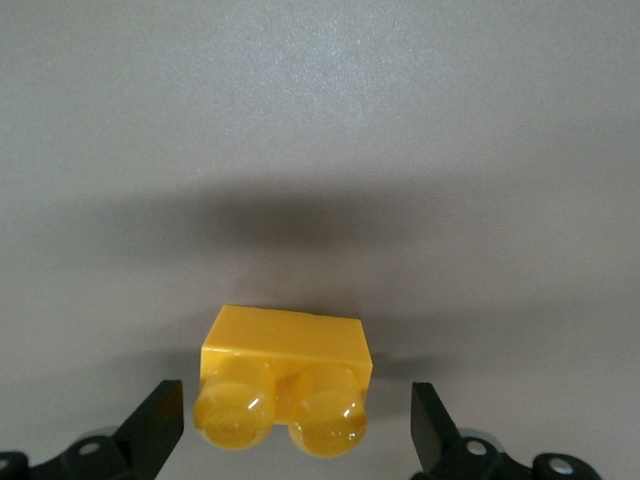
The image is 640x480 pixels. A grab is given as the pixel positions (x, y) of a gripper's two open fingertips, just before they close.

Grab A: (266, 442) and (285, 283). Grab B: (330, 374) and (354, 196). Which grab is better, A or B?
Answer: A

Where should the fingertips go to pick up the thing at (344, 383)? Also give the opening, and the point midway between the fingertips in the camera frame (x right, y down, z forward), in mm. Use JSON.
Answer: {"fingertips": [[263, 283], [291, 444]], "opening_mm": 72, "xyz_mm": [-18, 49, 151]}

